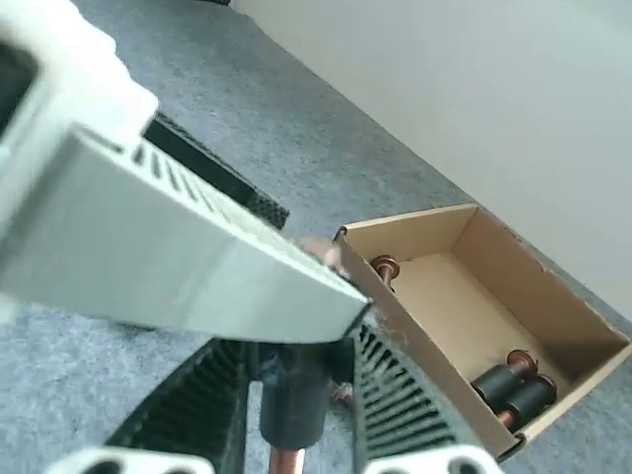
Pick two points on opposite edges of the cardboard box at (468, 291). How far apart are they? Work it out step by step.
Real size ≈ 14.9 cm
Opposite edges: (403, 215), (569, 408)
Apparent size = √((569 - 403)² + (408 - 215)²) = 255 px
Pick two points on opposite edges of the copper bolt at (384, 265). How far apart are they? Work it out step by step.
Real size ≈ 1.9 cm
Opposite edges: (379, 257), (394, 278)
Apparent size = √((394 - 379)² + (278 - 257)²) = 26 px
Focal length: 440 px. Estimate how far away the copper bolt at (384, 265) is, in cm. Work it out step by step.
Depth = focal length · real size / apparent size = 440 · 1.9 / 26 = 32.2 cm
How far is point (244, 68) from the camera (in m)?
0.55
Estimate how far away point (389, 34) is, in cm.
51.8
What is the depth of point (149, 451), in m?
0.07
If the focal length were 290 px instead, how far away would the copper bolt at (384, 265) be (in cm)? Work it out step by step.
Depth = focal length · real size / apparent size = 290 · 1.9 / 26 = 21.2 cm
